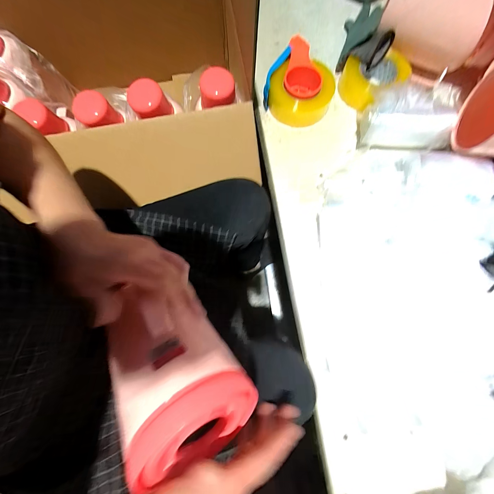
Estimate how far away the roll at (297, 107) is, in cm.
46.5
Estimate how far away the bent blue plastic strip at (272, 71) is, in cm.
45.6
